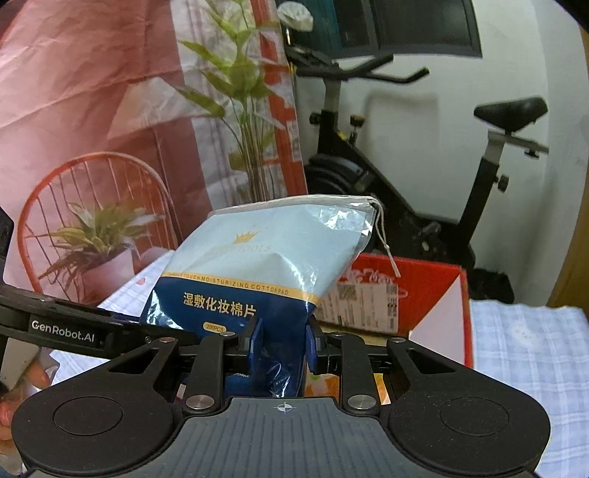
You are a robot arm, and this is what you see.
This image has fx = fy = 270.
### Point to a pink printed backdrop.
x=91, y=110

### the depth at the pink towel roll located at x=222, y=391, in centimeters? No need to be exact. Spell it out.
Not in the image

### The exercise bike located at x=393, y=204 and the surface at x=94, y=194: which of them is farther from the lens?
The exercise bike located at x=393, y=204

### Give the pixel coordinates of the red box.
x=438, y=291

